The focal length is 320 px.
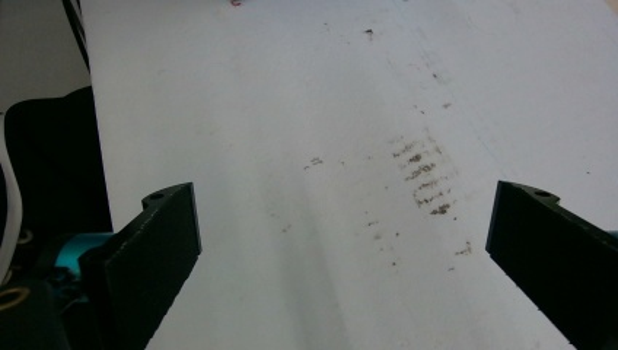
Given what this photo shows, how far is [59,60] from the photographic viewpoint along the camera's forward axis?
1013mm

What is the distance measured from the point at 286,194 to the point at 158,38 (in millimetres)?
199

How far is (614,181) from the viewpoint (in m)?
0.252

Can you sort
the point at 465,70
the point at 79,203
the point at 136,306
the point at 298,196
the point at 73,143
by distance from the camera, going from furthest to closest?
1. the point at 73,143
2. the point at 79,203
3. the point at 465,70
4. the point at 298,196
5. the point at 136,306

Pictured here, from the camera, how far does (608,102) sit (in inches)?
10.94

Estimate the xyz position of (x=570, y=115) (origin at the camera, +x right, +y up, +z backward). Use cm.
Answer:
(22.8, 5.1, -27.3)

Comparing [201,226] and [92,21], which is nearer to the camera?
[201,226]

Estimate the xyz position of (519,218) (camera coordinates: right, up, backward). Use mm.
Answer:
(57, -12, -85)

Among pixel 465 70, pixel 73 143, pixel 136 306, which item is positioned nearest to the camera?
pixel 136 306

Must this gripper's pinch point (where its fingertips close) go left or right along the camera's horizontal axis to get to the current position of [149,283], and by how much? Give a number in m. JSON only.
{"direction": "left", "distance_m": 0.045}

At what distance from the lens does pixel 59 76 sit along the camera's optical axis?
39.10 inches

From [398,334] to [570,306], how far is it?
0.536 ft

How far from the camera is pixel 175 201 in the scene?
8.6cm

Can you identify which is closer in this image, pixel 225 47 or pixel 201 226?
pixel 201 226

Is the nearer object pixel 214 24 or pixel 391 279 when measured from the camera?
pixel 391 279

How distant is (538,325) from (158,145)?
12.31 inches

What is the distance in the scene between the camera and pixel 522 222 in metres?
0.084

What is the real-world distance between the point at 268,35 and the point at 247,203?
0.543 feet

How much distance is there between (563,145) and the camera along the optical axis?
0.263m

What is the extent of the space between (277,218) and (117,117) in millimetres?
165

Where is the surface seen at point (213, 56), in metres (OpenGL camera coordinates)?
(-0.088, 0.110, -0.293)

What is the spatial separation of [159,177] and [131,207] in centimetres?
3.0

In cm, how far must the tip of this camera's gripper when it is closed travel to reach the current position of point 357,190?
13.9

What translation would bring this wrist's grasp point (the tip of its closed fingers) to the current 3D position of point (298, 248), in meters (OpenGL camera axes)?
(-0.017, -0.048, -0.120)

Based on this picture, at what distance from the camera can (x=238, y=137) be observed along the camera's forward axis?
0.264 m

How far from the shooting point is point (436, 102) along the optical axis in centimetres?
27.7

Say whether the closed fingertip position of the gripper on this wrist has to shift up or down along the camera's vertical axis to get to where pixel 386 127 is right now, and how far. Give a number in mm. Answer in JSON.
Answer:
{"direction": "up", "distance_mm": 46}
